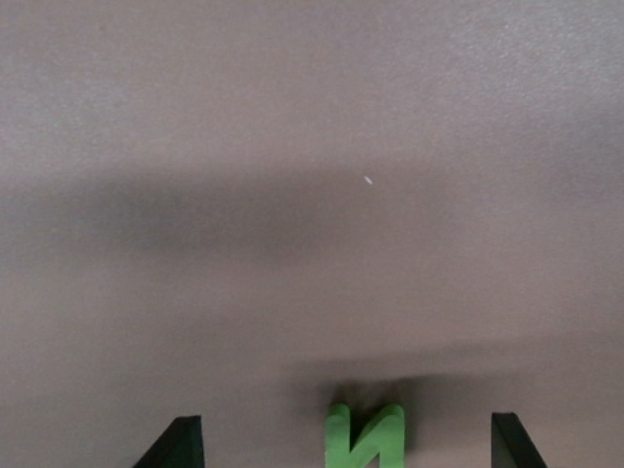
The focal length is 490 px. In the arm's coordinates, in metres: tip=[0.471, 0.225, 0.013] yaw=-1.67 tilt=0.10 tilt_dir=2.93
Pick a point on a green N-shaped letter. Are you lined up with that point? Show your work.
Green N-shaped letter: at (380, 439)
Going straight down, the gripper lands at: (350, 392)
Error right in the image ≈ 0.010 m
Error up in the image ≈ -0.013 m
Image right, in the arm's axes = (cos(yaw), sin(yaw)) = (cos(-1.67), sin(-1.67)) = (-0.099, -0.995)
Image up, in the arm's axes = (-sin(yaw), cos(yaw)) = (0.995, -0.099)
Move = error right × image right + error up × image up = 0.010 × (-0.099, -0.995) + (-0.013) × (0.995, -0.099) = (-0.014, -0.009) m
New position = tip + move = (0.471, 0.225) + (-0.014, -0.009) = (0.457, 0.216) m
Length of the move = √((-0.014)² + (-0.009)²) = 0.017 m
Lined up (within 0.02 m)? 0.017 < 0.02, so yes
